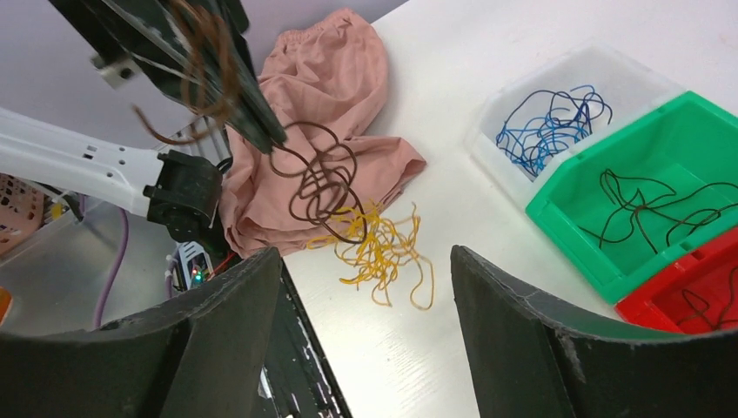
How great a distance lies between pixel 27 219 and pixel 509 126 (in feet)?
2.707

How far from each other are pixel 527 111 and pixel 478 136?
6.9cm

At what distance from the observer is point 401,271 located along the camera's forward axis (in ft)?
1.428

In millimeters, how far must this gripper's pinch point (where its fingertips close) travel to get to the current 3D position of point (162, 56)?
126

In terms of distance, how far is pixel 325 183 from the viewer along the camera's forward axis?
1.642 ft

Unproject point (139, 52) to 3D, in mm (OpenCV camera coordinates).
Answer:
(-102, -71, 168)

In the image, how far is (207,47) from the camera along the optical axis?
5.77 inches

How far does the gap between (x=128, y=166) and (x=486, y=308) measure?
0.416 metres

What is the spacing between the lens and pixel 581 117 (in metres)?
0.451

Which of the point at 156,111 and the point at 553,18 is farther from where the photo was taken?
the point at 156,111

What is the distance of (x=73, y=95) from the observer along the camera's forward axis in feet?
1.967

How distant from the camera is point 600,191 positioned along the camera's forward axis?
1.332 feet

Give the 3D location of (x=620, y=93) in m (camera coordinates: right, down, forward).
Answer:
(0.284, -0.131, 0.419)

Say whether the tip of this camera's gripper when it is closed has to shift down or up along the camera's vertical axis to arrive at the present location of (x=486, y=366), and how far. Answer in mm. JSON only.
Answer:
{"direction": "down", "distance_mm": 27}

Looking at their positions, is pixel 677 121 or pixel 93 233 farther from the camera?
pixel 93 233

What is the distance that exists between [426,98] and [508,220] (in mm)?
237

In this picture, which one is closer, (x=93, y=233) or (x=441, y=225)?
(x=441, y=225)

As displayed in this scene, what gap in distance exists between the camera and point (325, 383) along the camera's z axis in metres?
0.396

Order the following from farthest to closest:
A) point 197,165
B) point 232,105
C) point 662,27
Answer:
point 662,27 → point 197,165 → point 232,105

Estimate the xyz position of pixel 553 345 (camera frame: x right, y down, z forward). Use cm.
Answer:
(3.3, 2.4, 6.7)

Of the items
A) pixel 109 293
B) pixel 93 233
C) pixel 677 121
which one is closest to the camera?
pixel 677 121

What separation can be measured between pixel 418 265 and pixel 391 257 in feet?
0.113

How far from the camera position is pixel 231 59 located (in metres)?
0.149

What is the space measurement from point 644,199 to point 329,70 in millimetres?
484

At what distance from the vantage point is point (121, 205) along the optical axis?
1.332ft

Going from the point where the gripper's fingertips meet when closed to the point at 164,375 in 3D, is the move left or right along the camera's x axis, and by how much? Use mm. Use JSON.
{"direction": "left", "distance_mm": 34}

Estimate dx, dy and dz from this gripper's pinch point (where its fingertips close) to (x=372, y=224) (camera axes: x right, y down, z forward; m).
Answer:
(0.008, 0.001, 0.330)
